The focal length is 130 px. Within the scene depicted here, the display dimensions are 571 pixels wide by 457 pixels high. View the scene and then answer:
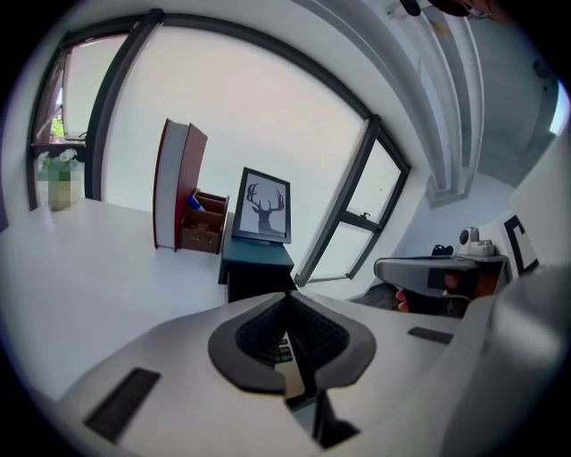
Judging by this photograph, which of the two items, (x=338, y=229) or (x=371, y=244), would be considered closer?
(x=338, y=229)

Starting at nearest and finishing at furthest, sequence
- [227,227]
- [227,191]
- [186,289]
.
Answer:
1. [186,289]
2. [227,227]
3. [227,191]

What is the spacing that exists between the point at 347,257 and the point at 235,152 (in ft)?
5.226

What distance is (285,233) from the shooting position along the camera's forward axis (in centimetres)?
35.5

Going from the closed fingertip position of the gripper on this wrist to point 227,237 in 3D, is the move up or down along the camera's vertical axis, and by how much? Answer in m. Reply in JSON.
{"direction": "up", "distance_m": 0.031}

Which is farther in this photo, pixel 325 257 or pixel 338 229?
pixel 325 257

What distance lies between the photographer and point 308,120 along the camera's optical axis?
71.6cm

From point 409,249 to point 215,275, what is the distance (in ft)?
8.972

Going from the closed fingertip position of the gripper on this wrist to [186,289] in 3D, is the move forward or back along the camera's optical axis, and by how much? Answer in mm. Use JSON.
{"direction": "forward", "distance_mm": 87}

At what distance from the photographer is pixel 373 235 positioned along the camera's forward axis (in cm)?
158.3

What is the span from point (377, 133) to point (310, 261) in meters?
1.259

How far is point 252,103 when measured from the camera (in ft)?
1.861

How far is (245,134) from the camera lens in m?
0.636

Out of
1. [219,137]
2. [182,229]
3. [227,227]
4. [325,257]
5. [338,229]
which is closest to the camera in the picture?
[182,229]

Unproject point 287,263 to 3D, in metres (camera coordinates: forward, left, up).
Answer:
(0.280, -0.003, -0.076)

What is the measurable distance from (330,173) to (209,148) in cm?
82.9

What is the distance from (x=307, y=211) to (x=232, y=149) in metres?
0.669

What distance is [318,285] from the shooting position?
4.700 ft

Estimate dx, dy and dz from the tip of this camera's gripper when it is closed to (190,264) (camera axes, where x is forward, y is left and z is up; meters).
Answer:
(0.141, 0.216, -0.027)

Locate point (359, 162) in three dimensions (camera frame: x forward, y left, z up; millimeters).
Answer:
(912, -571, 505)

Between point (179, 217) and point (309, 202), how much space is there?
87.1 cm

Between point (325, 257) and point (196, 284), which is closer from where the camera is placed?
point (196, 284)

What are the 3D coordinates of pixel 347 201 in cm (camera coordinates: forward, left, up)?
(103.0, -49.7, 21.6)

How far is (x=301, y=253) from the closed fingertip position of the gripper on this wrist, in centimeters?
114.0

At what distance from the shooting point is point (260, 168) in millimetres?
756

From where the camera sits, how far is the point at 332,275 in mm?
1634

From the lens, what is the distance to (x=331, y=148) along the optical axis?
866 millimetres
